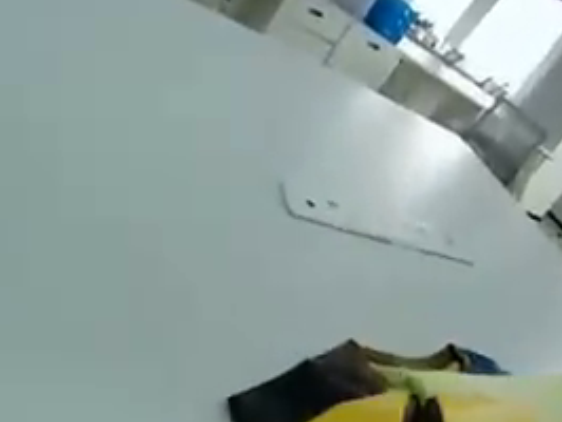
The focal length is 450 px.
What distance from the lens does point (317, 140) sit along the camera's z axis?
24.07 inches

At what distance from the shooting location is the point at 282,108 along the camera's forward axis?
0.64 meters

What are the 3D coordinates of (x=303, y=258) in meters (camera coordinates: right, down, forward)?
(0.019, 0.041, 0.386)

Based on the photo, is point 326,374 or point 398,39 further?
point 398,39

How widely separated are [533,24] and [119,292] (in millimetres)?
6341

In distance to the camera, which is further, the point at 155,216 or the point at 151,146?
the point at 151,146

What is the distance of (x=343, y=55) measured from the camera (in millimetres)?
2354

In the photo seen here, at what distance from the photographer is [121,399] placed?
0.21 meters

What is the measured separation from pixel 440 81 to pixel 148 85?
279.5 centimetres

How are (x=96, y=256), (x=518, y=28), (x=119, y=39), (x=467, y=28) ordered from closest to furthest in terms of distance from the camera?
(x=96, y=256)
(x=119, y=39)
(x=518, y=28)
(x=467, y=28)

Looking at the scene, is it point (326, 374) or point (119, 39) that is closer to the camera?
point (326, 374)

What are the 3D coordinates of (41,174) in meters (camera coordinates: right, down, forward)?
(-0.182, -0.025, 0.296)

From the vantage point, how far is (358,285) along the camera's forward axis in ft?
1.29

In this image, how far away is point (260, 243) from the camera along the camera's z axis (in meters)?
0.37

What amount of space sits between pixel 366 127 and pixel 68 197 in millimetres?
597

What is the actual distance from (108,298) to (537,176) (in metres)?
4.55

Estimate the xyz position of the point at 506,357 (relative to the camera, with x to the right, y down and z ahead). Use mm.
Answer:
(230, 160, 409)

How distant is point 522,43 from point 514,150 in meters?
3.37

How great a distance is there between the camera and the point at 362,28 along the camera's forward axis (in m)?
2.30

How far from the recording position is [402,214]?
563 mm

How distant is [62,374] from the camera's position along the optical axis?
0.20m

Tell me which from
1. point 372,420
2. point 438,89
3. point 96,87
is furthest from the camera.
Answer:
point 438,89

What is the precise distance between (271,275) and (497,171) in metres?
2.74
